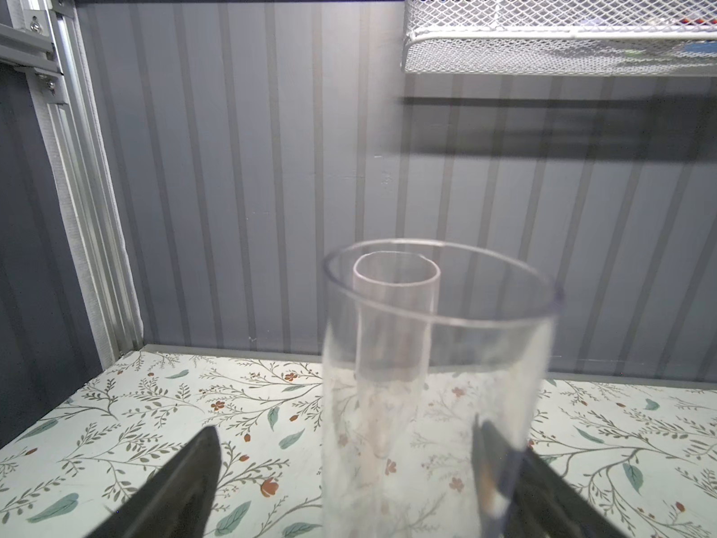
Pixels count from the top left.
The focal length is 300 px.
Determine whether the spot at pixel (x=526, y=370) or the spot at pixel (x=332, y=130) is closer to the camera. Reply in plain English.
The spot at pixel (x=526, y=370), I think.
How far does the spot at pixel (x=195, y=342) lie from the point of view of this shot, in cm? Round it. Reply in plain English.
It's 50 cm away.
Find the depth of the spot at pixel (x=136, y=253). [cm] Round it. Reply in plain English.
Roughly 46 cm from the viewpoint.
